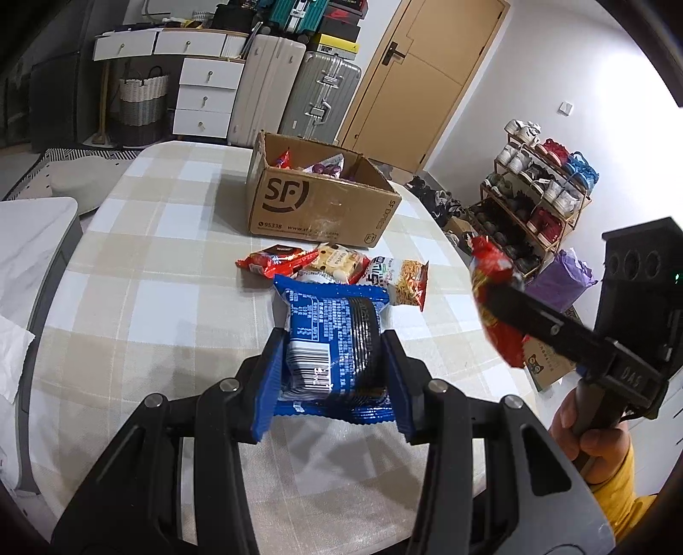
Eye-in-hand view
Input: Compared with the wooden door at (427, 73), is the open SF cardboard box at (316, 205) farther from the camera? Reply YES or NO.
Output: NO
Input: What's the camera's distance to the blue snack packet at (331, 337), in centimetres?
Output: Looks like 11.5 centimetres.
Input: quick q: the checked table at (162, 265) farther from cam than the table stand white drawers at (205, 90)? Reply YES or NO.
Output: NO
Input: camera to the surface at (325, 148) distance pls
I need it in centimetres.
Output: It's roughly 51.3 centimetres from the lens.
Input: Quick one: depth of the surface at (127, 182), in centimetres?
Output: Depth: 38.7 centimetres.
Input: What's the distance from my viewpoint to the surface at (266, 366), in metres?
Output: The camera is 0.092 metres from the surface at (266, 366).
